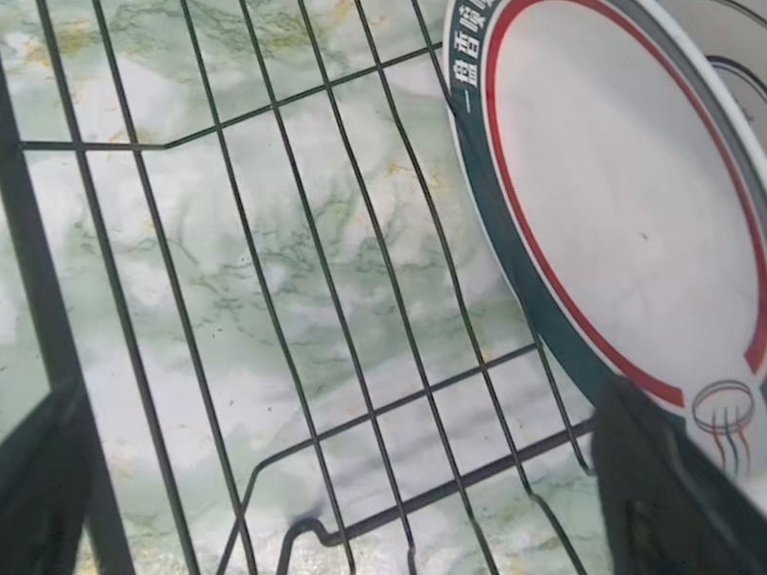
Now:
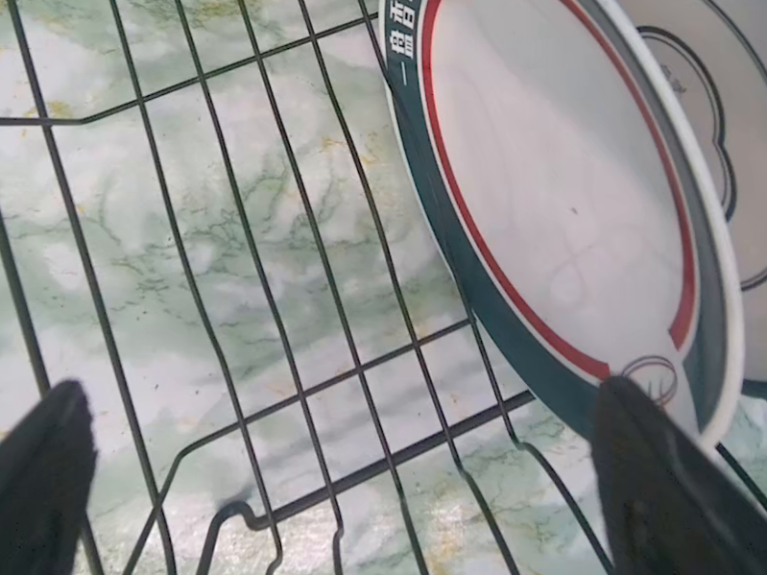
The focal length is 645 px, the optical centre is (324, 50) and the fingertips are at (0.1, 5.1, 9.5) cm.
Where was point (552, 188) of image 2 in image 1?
[619, 213]
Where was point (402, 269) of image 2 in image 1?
[468, 292]
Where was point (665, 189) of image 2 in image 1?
[738, 213]
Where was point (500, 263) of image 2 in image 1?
[566, 287]
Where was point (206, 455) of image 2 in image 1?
[280, 470]
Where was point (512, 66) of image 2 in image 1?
[579, 94]
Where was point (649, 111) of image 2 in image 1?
[720, 138]
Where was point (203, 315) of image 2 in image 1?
[279, 333]
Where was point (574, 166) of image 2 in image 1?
[642, 192]
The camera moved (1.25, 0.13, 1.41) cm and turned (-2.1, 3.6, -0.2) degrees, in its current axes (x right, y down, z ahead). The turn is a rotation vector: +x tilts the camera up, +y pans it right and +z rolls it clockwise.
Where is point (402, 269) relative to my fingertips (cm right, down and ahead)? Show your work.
In image 1: (468, 292)
Lens distortion: small
Corrected for the turn = (468, 292) rotated by (2.1, -3.6, 0.2) degrees = (424, 263)
Parallax in x = 424 - 402 = 22 px
Pixels from centre = 424 - 324 = 100 px
Depth = (focal length * move right - pixels from centre * move ahead) / parallax = (645 * 1.25 - 100 * 1.41) / 22 = (806.25 - 141) / 22 = 665.25 / 22 = 30.2 cm
Right of the camera ≈ 3.7 cm
Down from the camera ≈ 9.6 cm
From the fingertips = (right, down, depth) - fingertips = (3.7, 9.6, 30.2) - (0.1, 5.1, 9.5) = (3.6, 4.5, 20.7) cm
Between the fingers? no
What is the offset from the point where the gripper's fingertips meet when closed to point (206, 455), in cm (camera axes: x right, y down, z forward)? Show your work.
In image 1: (280, 470)
Lens distortion: small
Corrected for the turn = (280, 470) rotated by (2.1, -3.6, 0.2) degrees = (239, 439)
Parallax in x = 239 - 206 = 33 px
Pixels from centre = 239 - 324 = -85 px
Depth = (focal length * move right - pixels from centre * move ahead) / parallax = (645 * 1.25 - (-85) * 1.41) / 33 = (806.25 - (-119.85)) / 33 = 926.1 / 33 = 28.1 cm
Right of the camera ≈ -5.2 cm
Down from the camera ≈ 16.5 cm
From the fingertips = (right, down, depth) - fingertips = (-5.2, 16.5, 28.1) - (0.1, 5.1, 9.5) = (-5.3, 11.4, 18.6) cm
Between the fingers? no
